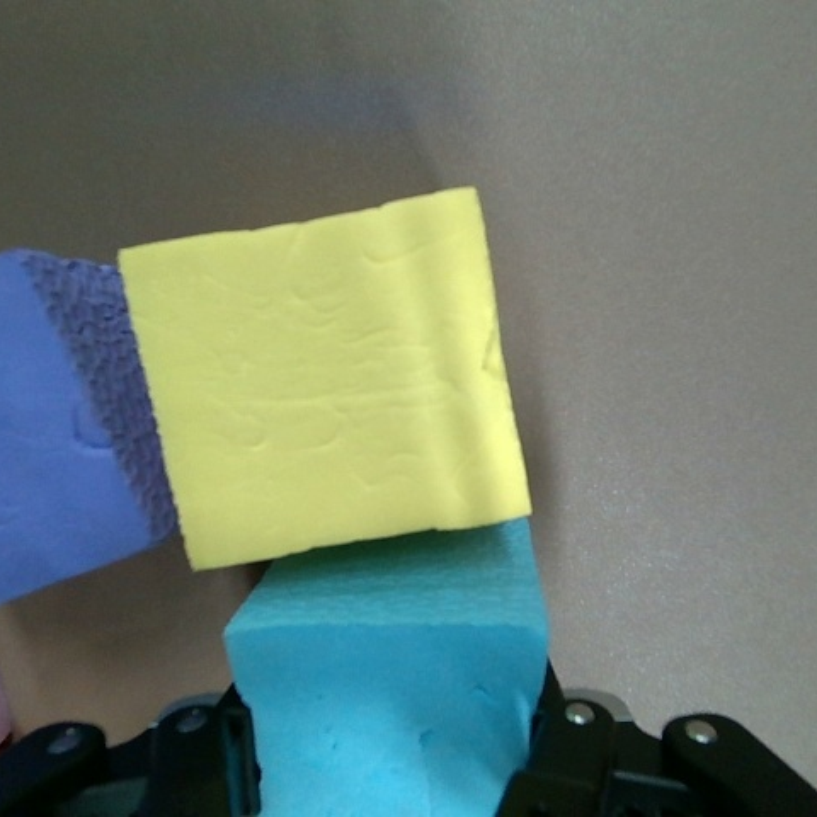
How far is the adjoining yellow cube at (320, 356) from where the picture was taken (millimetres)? 114 mm.
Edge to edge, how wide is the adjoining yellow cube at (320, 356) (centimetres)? 6 cm wide.
